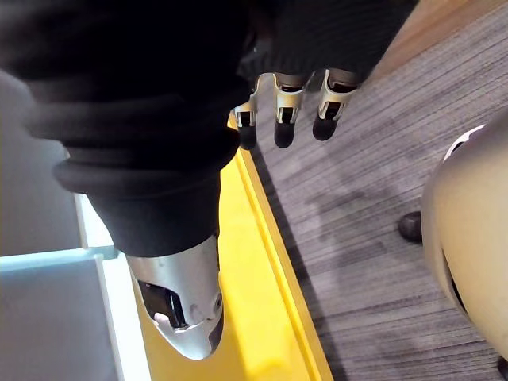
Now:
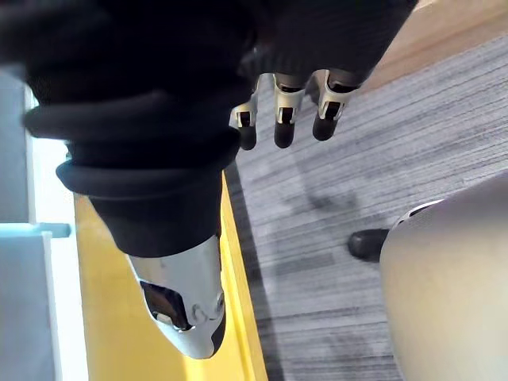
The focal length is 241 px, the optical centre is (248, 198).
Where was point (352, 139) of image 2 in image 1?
[386, 120]
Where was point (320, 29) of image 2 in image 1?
on the gripper
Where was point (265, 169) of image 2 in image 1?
[296, 165]
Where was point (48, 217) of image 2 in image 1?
[99, 242]
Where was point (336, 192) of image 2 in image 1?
[377, 177]
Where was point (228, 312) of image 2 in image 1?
[283, 311]
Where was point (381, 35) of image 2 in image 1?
on the gripper
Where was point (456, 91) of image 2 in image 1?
[493, 52]
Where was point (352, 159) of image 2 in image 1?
[389, 141]
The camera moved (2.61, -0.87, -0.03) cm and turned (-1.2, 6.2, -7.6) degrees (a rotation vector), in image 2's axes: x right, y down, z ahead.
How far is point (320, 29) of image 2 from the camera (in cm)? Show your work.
Same point in image 1: it moves with the camera, so can't triangulate
Depth by eye ≈ 6.2 cm
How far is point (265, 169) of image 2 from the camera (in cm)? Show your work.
Same point in image 1: (296, 165)
Lens distortion: small
Corrected for the turn = (296, 165) rotated by (1.2, -6.2, 7.6) degrees = (274, 165)
Parallax in x = 274 − 265 = 9 px, too small to triangulate
Depth by eye ≈ 68.8 cm
